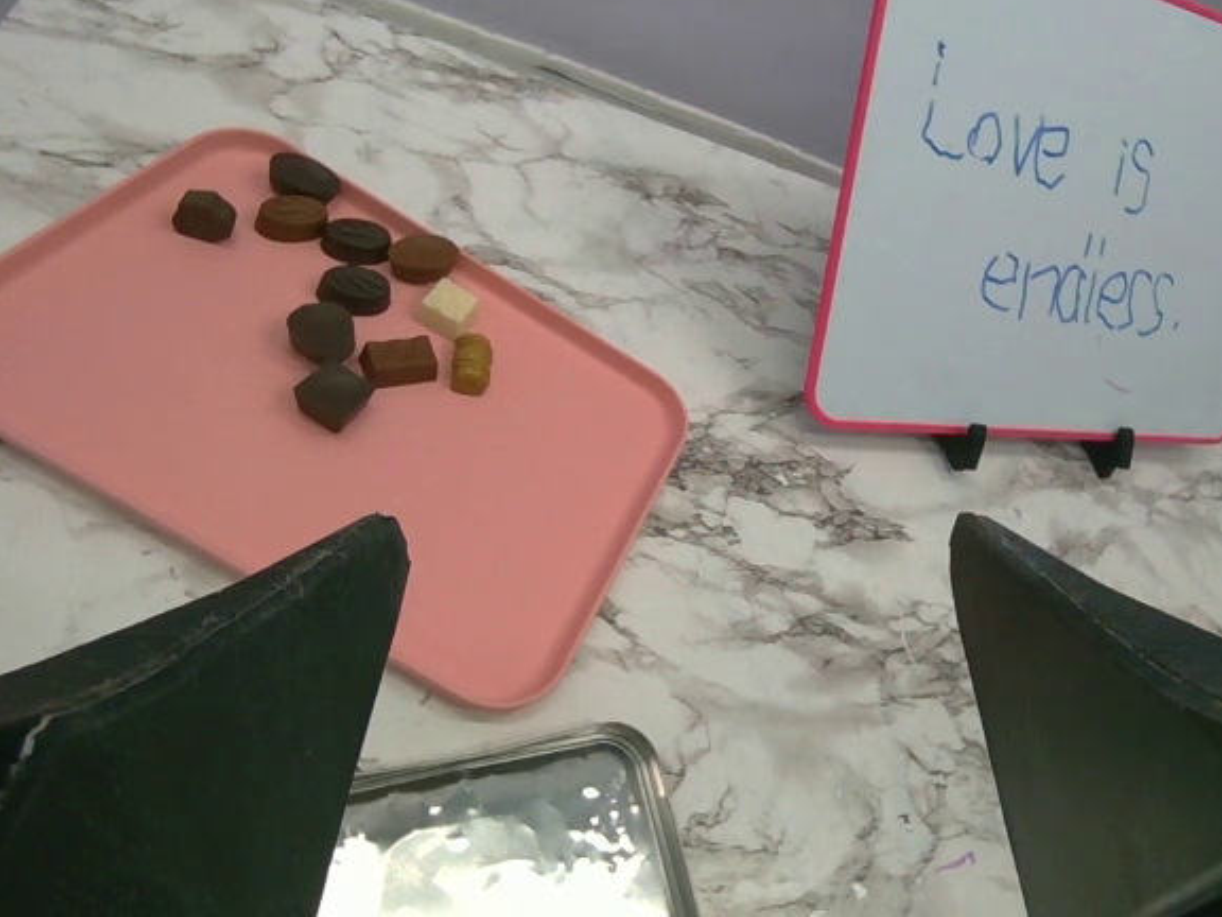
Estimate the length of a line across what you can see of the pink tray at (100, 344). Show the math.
Physical span ≈ 30.9 cm
Edge pixels: (41, 232), (619, 565)
Span in pixels = sqrt((619 - 41)^2 + (565 - 232)^2) = 667 px
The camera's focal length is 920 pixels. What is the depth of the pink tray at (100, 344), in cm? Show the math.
Distance = focal length * physical span / span in pixels = 920 * 30.9 / 667 = 42.6 cm
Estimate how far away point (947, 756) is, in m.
0.486
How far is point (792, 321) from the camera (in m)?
0.634
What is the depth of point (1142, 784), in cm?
8.4
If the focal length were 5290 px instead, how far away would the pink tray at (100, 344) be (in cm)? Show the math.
Distance = focal length * physical span / span in pixels = 5290 * 30.9 / 667 = 245.1 cm
